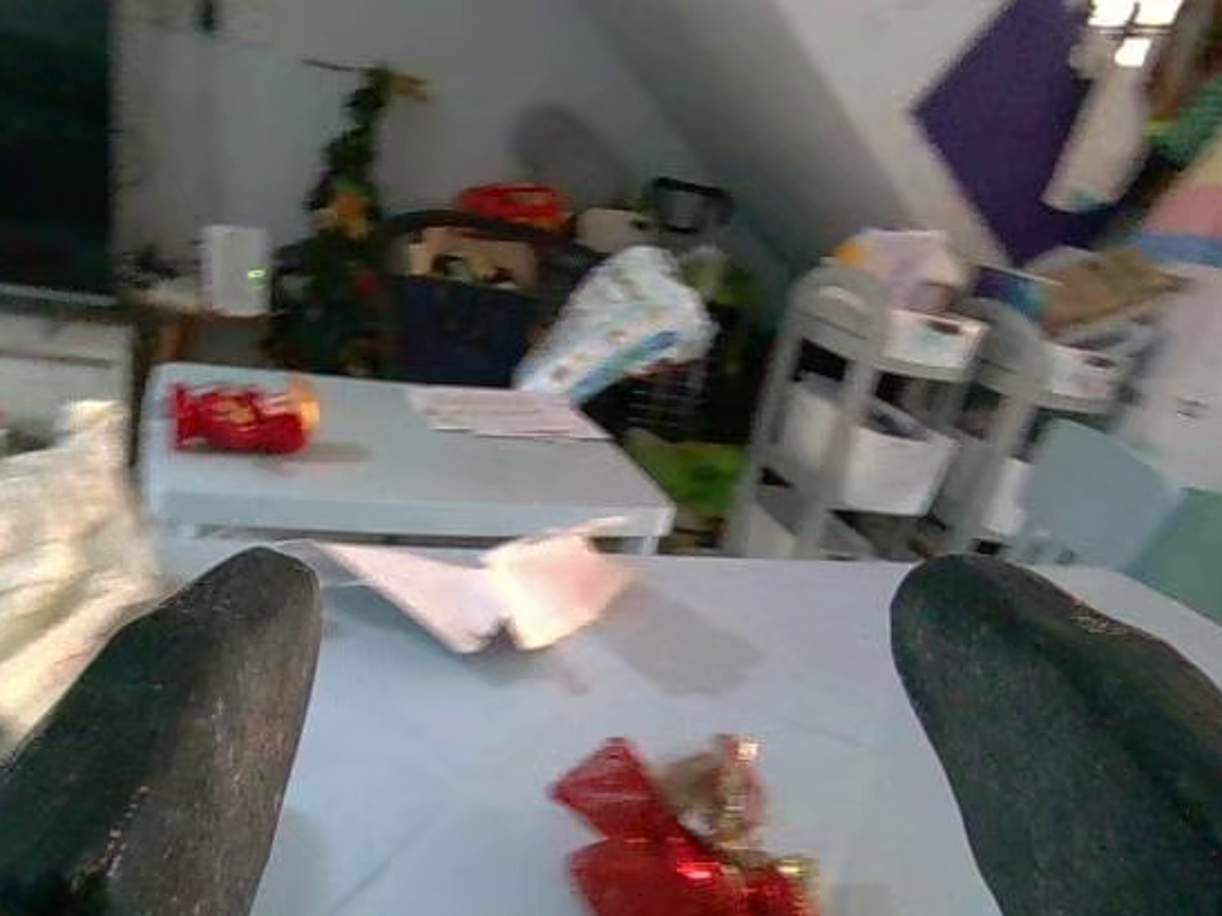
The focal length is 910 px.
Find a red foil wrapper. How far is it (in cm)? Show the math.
Position in the image: (217, 418)
Edges: (173, 422), (318, 416)
Span in pixels = √((318 - 173)² + (422 - 416)²) = 145 px
Actual span ≈ 17.4 cm
Depth = focal length × actual span / span in pixels = 910 × 17.4 / 145 = 109.2 cm
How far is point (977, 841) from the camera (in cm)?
8.8
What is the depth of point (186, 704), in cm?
6.7
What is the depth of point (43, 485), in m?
0.290
